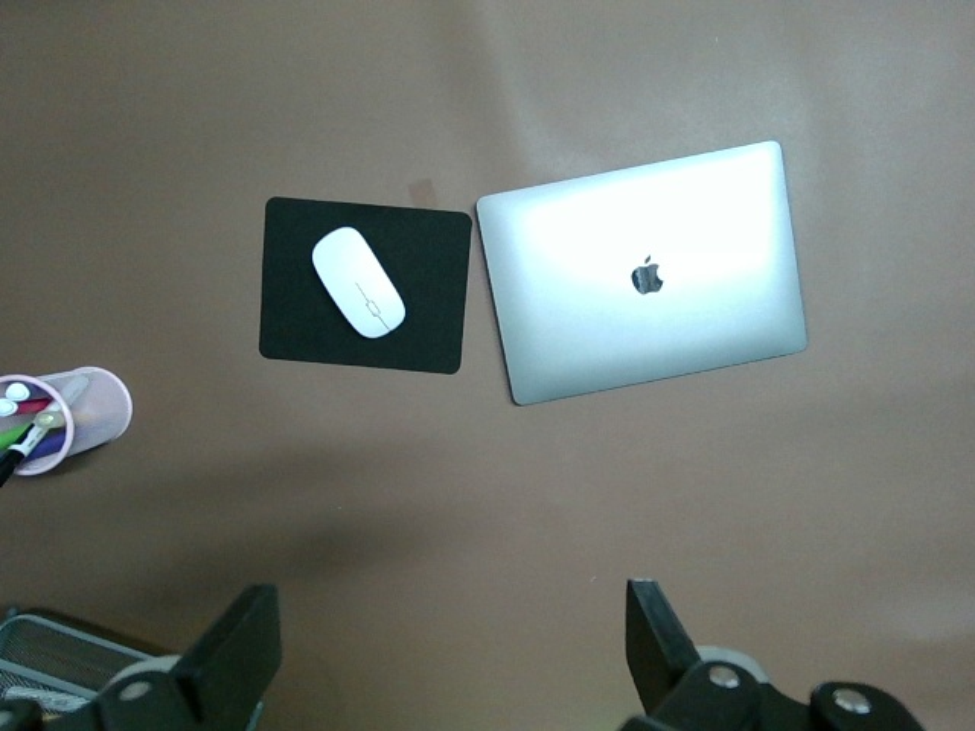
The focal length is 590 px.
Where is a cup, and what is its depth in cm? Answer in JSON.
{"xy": [93, 396], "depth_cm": 57.3}
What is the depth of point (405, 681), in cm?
64.4
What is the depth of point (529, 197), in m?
0.58
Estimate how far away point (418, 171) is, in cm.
58.3
